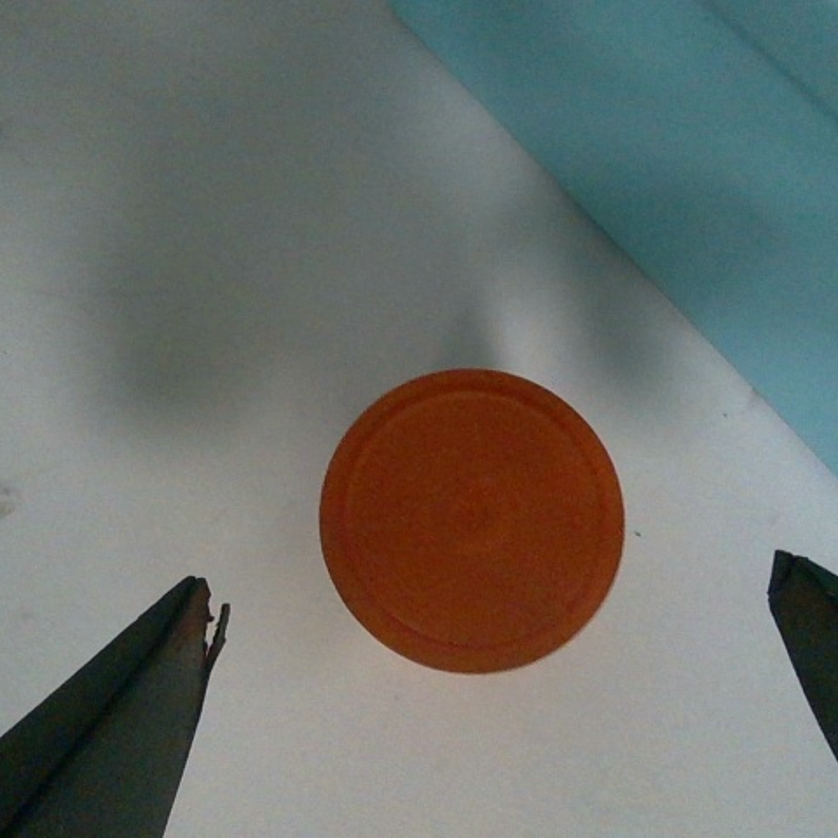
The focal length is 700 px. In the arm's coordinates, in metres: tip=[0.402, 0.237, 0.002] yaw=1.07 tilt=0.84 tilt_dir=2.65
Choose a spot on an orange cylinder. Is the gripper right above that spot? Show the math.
Orange cylinder: pixel (473, 517)
Where the gripper would land: (460, 583)
Gap right in the image: about 0.003 m
Gap up in the image: about 0.010 m
Image right, in the arm's axes = (cos(yaw), sin(yaw)) = (cos(1.07), sin(1.07)) = (0.480, 0.877)
Image up, in the arm's axes = (-sin(yaw), cos(yaw)) = (-0.877, 0.480)
Move = gap right * image right + gap up * image up = 0.003 * (0.480, 0.877) + 0.010 * (-0.877, 0.480) = (-0.007, 0.007) m
Target = tip + move = (0.402, 0.237) + (-0.007, 0.007) = (0.395, 0.244) m
Distance to move = sqrt((-0.007)^2 + 0.007^2) = 0.010 m
Lined up (within 0.02 m)? 0.010 < 0.02, so yes
